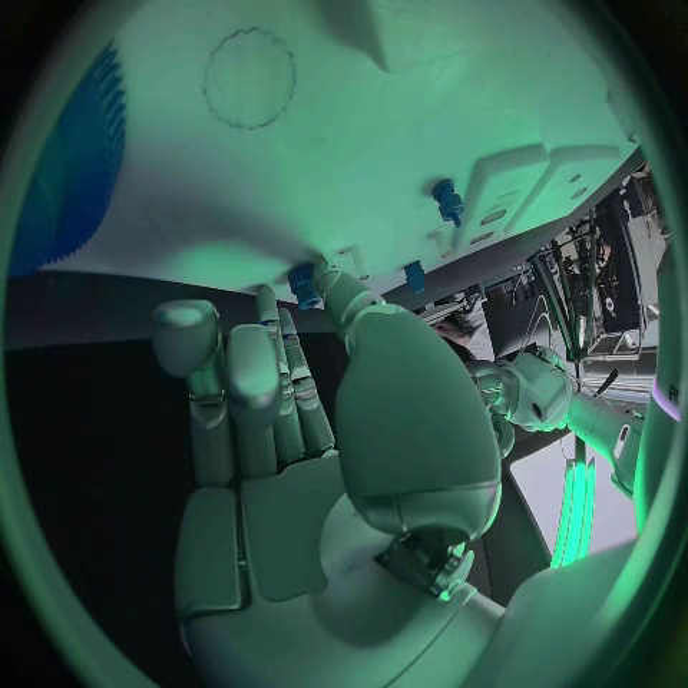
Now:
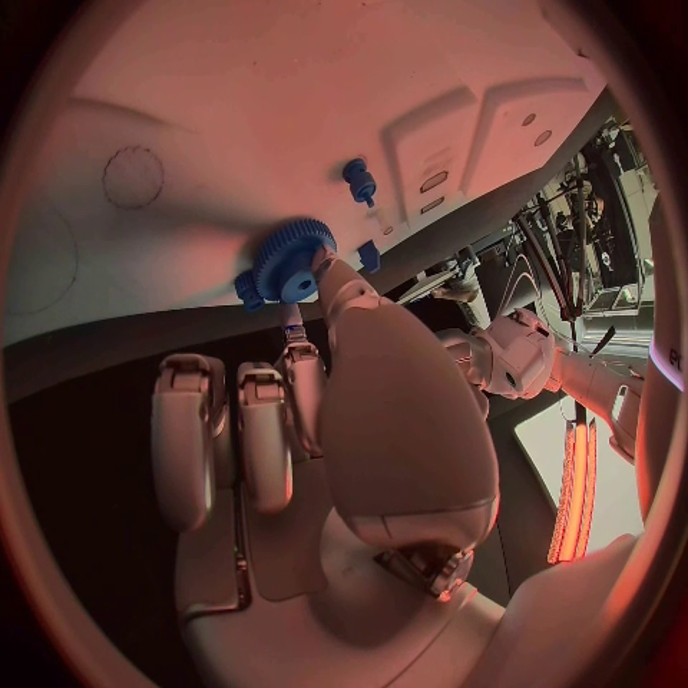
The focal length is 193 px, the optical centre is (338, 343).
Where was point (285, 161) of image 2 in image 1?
[403, 157]
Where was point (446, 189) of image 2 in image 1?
[497, 226]
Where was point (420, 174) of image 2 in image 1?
[488, 208]
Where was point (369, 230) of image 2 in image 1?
[425, 250]
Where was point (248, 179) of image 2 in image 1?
[364, 160]
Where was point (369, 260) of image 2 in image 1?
[414, 278]
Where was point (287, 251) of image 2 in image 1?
moved
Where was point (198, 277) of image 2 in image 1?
[256, 257]
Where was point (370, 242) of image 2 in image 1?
[417, 263]
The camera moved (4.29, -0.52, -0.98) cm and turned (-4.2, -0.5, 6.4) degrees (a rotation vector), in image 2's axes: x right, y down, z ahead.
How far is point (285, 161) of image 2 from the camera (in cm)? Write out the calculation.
Same point in image 1: (403, 157)
Lens distortion: too large to triangulate
Depth by eye ≈ 6.8 cm
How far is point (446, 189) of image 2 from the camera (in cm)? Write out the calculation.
Same point in image 1: (497, 226)
Lens distortion: too large to triangulate
Depth by eye ≈ 13.3 cm
